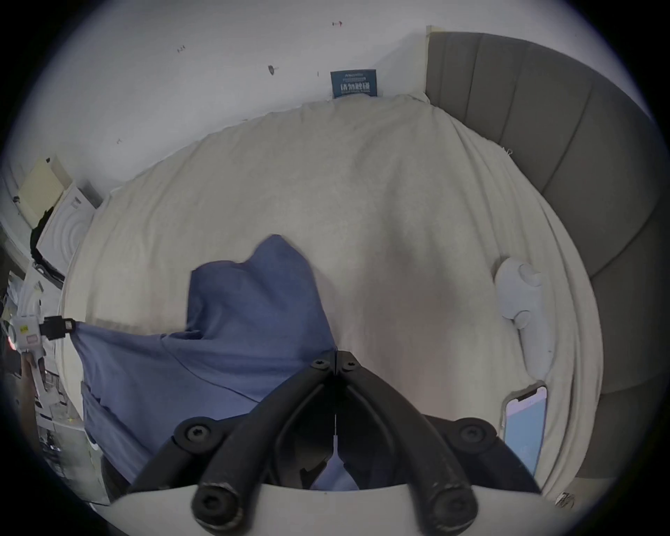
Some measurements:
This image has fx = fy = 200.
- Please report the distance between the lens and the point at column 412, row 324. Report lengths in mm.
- It's about 172 millimeters away.
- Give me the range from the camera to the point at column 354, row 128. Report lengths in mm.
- Around 364 millimeters.
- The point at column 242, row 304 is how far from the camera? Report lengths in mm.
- It's roughly 188 millimeters from the lens.
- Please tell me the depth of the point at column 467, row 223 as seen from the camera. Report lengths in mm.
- It's about 206 millimeters away.
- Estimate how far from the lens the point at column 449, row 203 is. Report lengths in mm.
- Looks like 224 millimeters.
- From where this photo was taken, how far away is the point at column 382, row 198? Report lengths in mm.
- About 243 millimeters.
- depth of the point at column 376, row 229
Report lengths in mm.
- The point at column 376, row 229 sits about 222 millimeters away.
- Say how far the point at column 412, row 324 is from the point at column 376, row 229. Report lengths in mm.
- The distance is about 112 millimeters.
